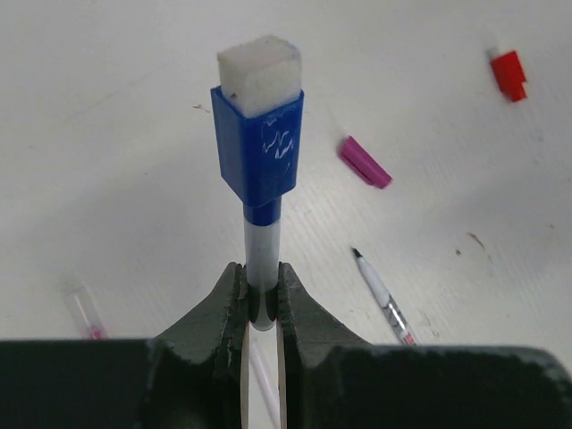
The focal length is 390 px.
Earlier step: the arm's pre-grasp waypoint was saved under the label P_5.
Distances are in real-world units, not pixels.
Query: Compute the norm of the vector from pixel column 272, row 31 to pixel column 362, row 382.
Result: ~10.6 inches
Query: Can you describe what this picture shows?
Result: A black gripper holds a white marker with a blue cap topped by a pale block, above a light surface with other markers and loose purple and red caps.
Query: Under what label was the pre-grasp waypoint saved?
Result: The pre-grasp waypoint was saved as P_5.
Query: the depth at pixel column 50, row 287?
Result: ~9.9 inches
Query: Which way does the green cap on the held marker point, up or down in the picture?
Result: The cap on the held marker is blue, not green, and it points up.
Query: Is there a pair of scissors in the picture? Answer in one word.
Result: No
